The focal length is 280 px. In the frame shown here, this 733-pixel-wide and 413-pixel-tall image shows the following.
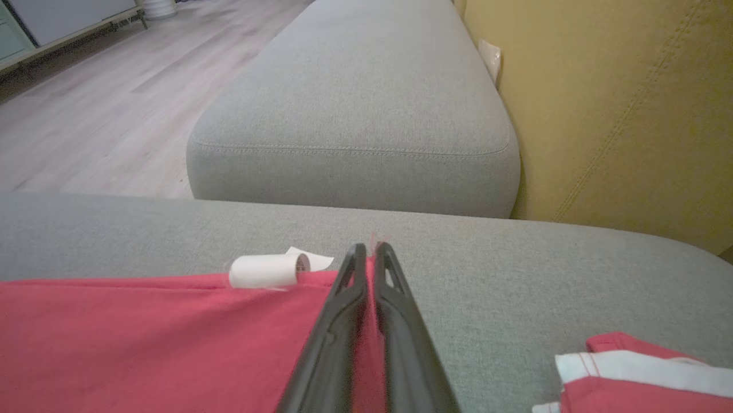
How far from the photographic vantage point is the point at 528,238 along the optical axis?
0.27 m

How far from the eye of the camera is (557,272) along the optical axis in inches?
9.04

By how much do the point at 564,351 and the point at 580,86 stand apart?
1.068 feet

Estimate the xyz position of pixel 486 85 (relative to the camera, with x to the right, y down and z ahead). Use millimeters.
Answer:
(224, -268, 522)

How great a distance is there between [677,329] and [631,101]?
0.23 meters

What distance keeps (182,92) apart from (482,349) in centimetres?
171.0

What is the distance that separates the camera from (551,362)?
17.5cm

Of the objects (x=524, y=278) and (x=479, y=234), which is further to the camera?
(x=479, y=234)

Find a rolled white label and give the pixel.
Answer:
(267,270)

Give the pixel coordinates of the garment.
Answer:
[143,339]

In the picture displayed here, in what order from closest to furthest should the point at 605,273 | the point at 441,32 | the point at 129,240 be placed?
the point at 605,273 < the point at 129,240 < the point at 441,32

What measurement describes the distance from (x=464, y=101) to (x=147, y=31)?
9.581 ft

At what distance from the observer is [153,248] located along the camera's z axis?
0.812 feet

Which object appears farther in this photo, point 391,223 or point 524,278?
point 391,223

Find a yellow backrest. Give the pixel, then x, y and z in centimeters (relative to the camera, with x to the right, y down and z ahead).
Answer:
[618,114], at (27.2, -12.4, 29.4)

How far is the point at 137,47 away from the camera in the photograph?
1895 mm

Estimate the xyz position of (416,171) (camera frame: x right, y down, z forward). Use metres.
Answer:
(0.073, -0.085, 0.417)

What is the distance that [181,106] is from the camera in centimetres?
125.3

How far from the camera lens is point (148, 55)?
1.76 metres

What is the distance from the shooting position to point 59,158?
3.328 ft
